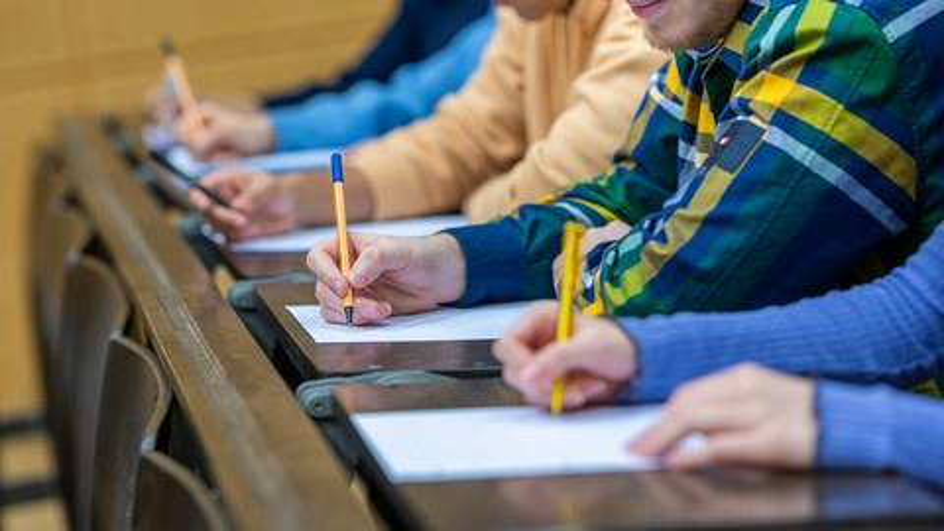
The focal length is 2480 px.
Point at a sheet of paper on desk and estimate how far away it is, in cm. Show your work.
Position in the image: (506, 441)
Opposite edges: (364, 441), (699, 441)
Apparent size = 699 − 364 = 335 px
Physical size ≈ 24.4 cm
Distance from the camera = focal length × physical size / apparent size = 2480 × 24.4 / 335 = 180.6 cm
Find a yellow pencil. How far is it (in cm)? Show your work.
Position in the image: (567, 299)
Opposite edges: (557, 413), (573, 223)
Apparent size = √((573 − 557)² + (413 − 223)²) = 191 px
Physical size ≈ 14.7 cm
Distance from the camera = focal length × physical size / apparent size = 2480 × 14.7 / 191 = 190.9 cm
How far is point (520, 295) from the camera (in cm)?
236.3
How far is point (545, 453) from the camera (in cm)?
178.5
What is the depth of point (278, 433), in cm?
184.1
